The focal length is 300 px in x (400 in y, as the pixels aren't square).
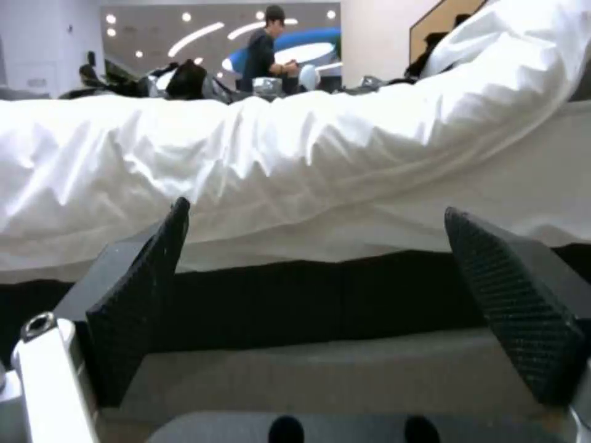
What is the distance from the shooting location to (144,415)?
0.623 metres

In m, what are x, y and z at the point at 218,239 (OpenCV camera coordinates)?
(-0.126, 0.020, 0.491)

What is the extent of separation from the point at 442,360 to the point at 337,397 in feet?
0.687

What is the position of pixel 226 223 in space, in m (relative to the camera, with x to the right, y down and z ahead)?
(-0.110, 0.002, 0.484)

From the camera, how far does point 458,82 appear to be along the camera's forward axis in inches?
20.41

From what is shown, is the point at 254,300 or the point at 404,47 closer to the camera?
the point at 254,300

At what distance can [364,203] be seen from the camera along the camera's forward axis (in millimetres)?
504

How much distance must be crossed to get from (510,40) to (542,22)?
0.059 metres

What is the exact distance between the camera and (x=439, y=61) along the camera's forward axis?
76.5 centimetres

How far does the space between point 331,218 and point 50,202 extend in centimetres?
43.3

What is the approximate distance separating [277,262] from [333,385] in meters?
0.196

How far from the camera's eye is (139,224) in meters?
0.476

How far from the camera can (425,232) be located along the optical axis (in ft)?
1.726

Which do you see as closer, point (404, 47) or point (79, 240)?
point (79, 240)

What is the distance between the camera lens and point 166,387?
0.582 meters

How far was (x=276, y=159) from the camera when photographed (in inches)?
18.86
